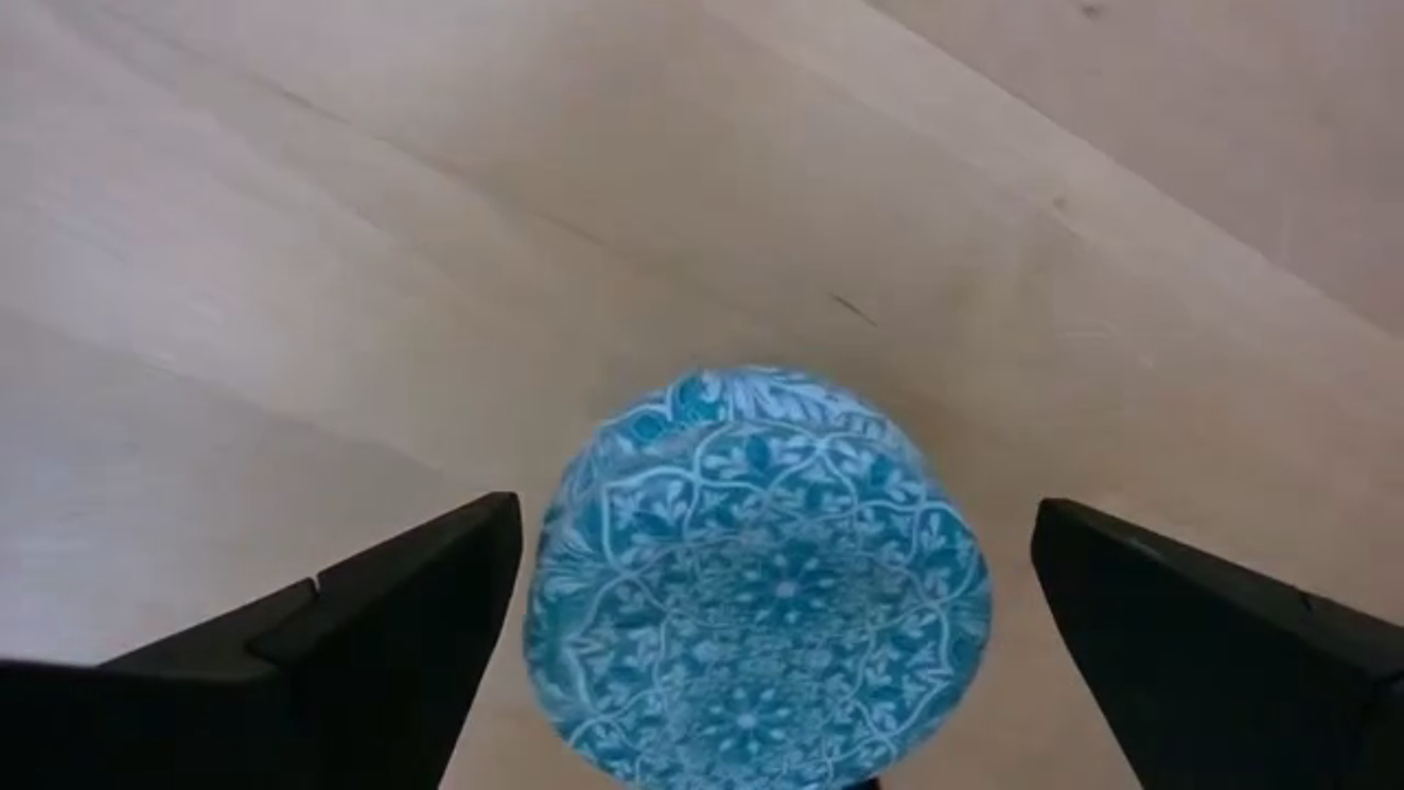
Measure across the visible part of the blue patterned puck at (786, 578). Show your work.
Real size ≈ 5.8 cm
Edge pixels: (534, 578), (988, 578)
Size in pixels = 988 - 534 = 454 px
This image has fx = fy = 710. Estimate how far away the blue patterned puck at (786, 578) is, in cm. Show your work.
Distance = focal length × real size / size in pixels = 710 × 5.8 / 454 = 9.1 cm
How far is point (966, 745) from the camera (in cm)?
15.9
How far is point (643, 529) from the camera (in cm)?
8.3
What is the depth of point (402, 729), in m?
0.07
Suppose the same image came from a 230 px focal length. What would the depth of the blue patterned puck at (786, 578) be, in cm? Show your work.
Distance = focal length × real size / size in pixels = 230 × 5.8 / 454 = 2.9 cm
